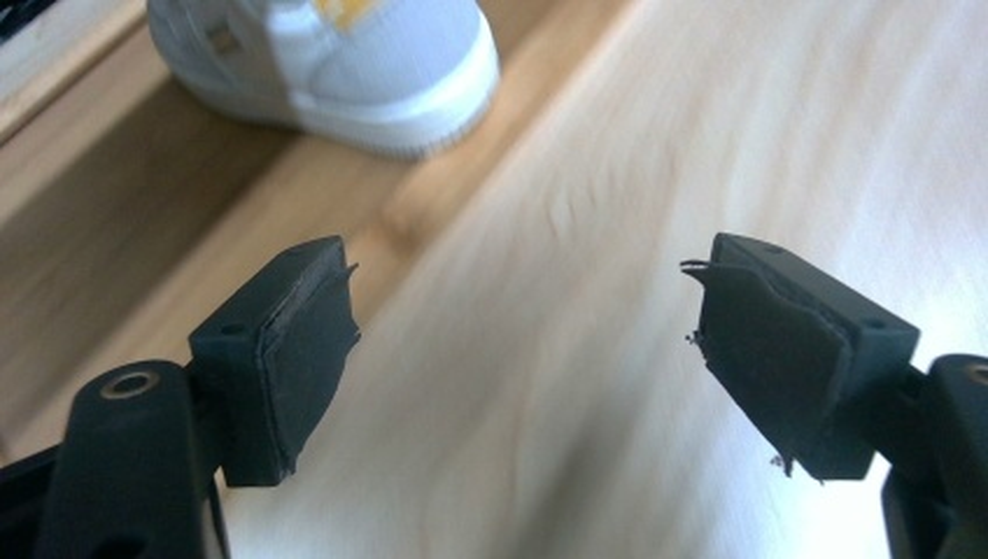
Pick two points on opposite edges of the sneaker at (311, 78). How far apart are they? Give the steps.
True size: about 12.1 cm
Opposite edges: (178, 78), (497, 78)
Apparent size = 497 - 178 = 319 px
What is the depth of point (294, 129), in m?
0.206
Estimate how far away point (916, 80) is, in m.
0.172
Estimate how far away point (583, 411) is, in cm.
14.7
